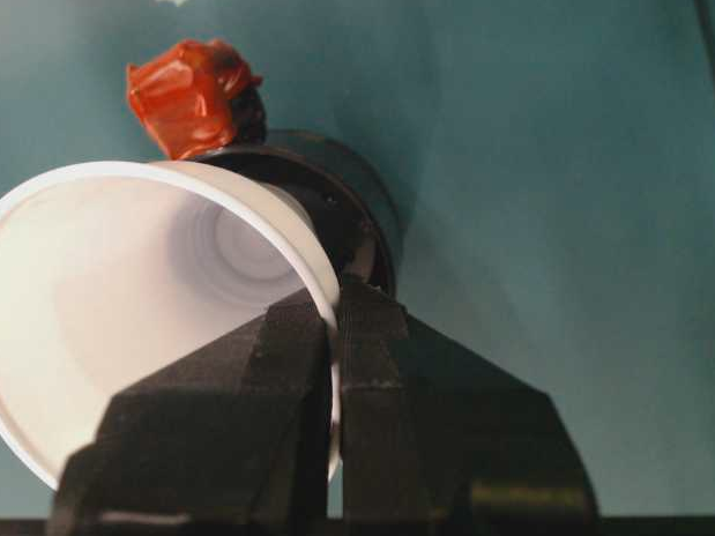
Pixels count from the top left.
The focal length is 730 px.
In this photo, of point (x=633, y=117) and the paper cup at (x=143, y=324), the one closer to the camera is the paper cup at (x=143, y=324).
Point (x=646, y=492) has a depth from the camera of 263 mm.
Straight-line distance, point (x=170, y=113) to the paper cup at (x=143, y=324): 53 mm.
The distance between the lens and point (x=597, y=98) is 230 mm.
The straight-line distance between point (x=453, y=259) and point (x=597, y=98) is 70 mm.
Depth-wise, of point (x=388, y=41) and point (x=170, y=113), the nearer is point (x=170, y=113).
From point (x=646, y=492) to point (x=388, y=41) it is 187 mm.
